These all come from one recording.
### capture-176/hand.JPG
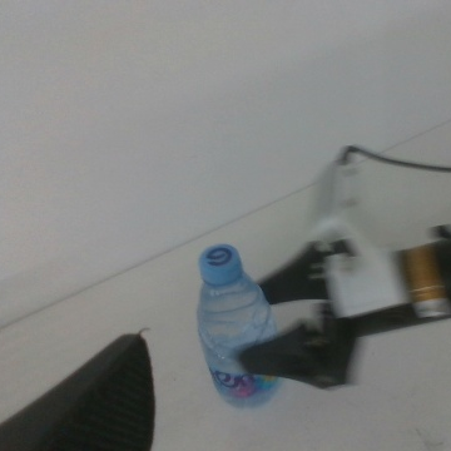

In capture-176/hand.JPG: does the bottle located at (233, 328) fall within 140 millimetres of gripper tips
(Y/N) N
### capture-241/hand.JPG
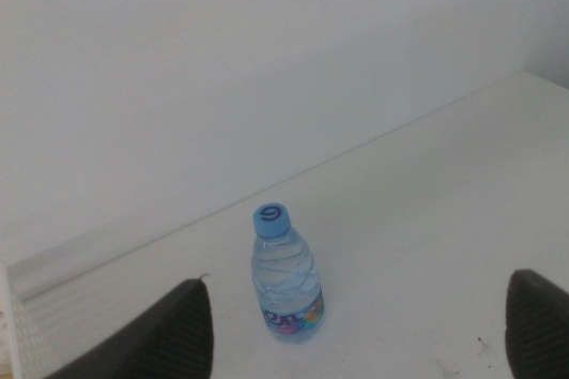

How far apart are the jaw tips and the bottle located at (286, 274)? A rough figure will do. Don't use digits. three hundred twenty-eight millimetres
